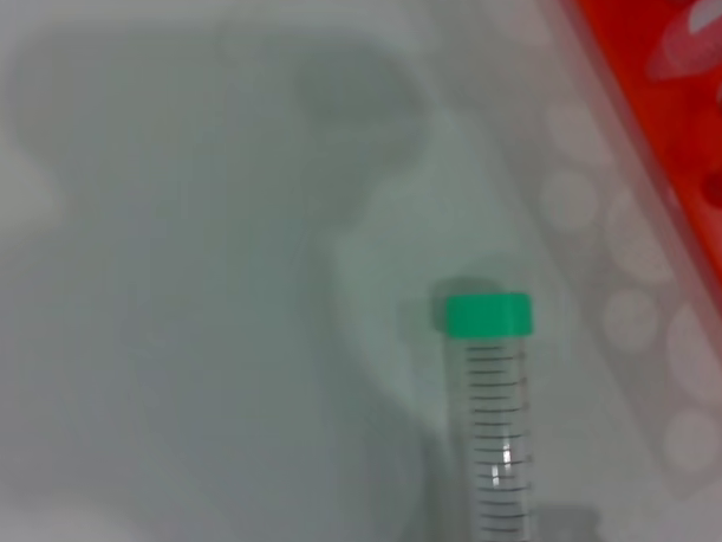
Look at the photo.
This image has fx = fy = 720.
The tube @ (493, 430) lies at roughly 18.4cm from the camera.
The distance from the camera to point (531, 381) is 19.3cm.
The depth of point (194, 175) is 18.1cm.
The distance from the tube @ (493, 430) to point (599, 384) is 3.5cm.
The camera is separated from point (368, 421) by 18.5cm.
The distance of point (531, 381) from point (91, 331) is about 11.3cm.
A string stretched from point (194, 175) to point (368, 421) would measure 7.7cm.
